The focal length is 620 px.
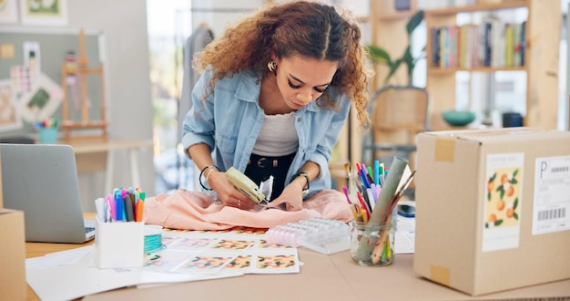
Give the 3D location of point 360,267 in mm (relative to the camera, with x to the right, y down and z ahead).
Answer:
(141, 219, 1169)

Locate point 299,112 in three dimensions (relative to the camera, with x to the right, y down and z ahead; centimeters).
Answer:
(4, -11, 178)

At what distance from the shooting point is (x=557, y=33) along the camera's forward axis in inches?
141

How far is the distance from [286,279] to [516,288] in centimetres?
39

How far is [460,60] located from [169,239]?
3157 millimetres

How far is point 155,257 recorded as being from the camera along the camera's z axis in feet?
4.01

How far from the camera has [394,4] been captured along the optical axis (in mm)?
4543

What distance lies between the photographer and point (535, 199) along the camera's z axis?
1062 millimetres

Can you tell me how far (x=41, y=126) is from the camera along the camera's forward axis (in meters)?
3.44

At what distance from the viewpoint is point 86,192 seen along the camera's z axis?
12.7 feet

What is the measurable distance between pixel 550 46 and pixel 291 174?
2435 mm

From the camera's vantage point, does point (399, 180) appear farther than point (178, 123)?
No

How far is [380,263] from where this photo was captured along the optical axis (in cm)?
118

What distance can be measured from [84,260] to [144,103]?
2950mm

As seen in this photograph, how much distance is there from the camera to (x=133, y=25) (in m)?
3.99

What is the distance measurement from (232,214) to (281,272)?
0.34 m

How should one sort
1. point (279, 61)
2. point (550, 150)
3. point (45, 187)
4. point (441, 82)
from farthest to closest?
1. point (441, 82)
2. point (279, 61)
3. point (45, 187)
4. point (550, 150)

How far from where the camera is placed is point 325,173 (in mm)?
1845

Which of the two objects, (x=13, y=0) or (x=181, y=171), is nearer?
(x=13, y=0)

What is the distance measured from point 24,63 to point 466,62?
272 cm

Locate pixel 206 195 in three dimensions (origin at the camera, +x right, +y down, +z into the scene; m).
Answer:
(-0.21, 0.12, 1.67)

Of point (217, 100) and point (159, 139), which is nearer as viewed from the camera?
point (217, 100)

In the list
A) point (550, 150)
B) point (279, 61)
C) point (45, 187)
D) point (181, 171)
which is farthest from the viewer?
point (181, 171)
